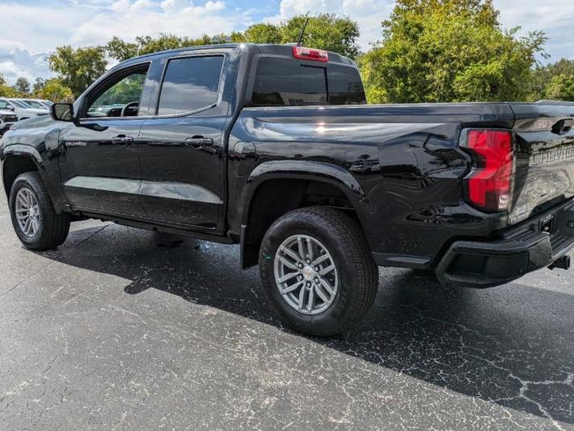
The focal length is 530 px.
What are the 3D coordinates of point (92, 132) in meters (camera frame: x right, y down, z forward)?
(-1.77, -0.76, 4.89)

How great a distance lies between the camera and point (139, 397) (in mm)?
2900

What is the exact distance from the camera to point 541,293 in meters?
4.35

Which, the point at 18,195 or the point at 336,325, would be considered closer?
the point at 336,325

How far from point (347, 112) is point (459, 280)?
1.19 meters

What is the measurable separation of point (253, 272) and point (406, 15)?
19.2 meters

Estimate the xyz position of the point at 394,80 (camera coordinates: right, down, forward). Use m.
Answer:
(4.00, -5.03, 19.44)

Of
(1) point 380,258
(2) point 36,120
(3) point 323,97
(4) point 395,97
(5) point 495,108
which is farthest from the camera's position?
(4) point 395,97

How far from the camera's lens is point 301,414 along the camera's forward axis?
2.73 metres

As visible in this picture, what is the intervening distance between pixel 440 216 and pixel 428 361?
93cm

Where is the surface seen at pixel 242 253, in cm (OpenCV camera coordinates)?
(-33, 27, 391)

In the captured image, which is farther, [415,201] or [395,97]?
[395,97]

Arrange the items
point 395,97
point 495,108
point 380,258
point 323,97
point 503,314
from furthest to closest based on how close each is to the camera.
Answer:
point 395,97 > point 323,97 > point 503,314 > point 380,258 > point 495,108

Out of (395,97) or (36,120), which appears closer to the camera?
(36,120)

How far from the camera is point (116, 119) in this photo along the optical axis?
15.5ft

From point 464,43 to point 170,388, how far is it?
59.4ft

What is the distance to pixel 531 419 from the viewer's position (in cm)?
265

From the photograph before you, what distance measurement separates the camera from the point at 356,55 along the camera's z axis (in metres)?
43.8

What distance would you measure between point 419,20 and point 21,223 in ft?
60.4

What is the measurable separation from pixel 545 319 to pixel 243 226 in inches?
90.3

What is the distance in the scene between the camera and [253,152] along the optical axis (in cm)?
366

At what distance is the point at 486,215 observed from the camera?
2.84 metres

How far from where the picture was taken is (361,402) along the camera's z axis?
2.83 metres
